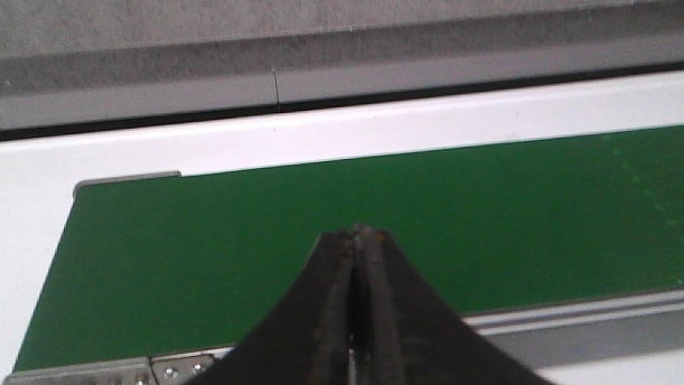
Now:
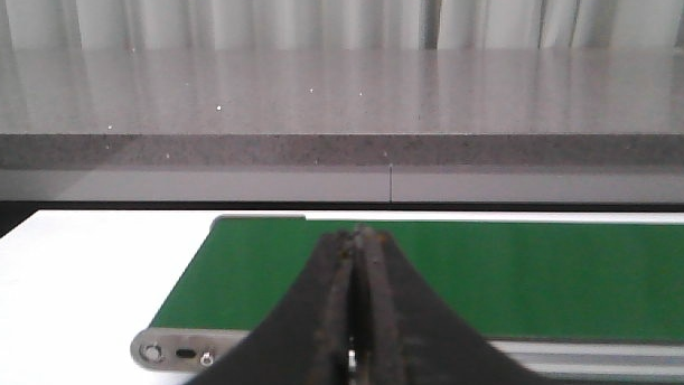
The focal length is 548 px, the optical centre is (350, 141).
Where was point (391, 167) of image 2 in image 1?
[274, 71]
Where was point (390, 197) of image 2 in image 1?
[277, 98]
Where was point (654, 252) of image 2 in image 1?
[531, 179]
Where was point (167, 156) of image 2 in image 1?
[7, 83]
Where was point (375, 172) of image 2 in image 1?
[258, 77]
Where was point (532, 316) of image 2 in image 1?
hidden
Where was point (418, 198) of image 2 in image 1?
[307, 97]
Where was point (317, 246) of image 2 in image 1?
on the gripper
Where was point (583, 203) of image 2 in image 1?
[472, 82]
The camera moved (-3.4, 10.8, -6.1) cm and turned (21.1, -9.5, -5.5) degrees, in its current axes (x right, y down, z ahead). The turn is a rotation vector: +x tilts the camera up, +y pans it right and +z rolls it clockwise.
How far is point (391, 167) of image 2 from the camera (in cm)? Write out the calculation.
Same point in image 1: (274, 71)
Lens distortion: small
With the camera's turn undone = (274, 71) rotated by (-21.1, 9.5, 5.5) degrees = (363, 273)
Parallax in y = 273 - 167 = 106 px
Pixels from centre = 273 - 141 = 132 px
Depth = (focal length × move down - pixels from centre × move ahead) / parallax = (548 × 10.8 - 132 × (-6.1)) / 106 = (5918.4 - (-805.2)) / 106 = 6723.6 / 106 = 63.4 cm
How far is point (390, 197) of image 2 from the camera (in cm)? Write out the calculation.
Same point in image 1: (277, 98)
Lens distortion: small
With the camera's turn undone = (277, 98) rotated by (-21.1, 9.5, 5.5) degrees = (363, 301)
Parallax in y = 301 - 197 = 104 px
Pixels from centre = 301 - 141 = 160 px
Depth = (focal length × move down - pixels from centre × move ahead) / parallax = (548 × 10.8 - 160 × (-6.1)) / 104 = (5918.4 - (-976)) / 104 = 6894.4 / 104 = 66.3 cm
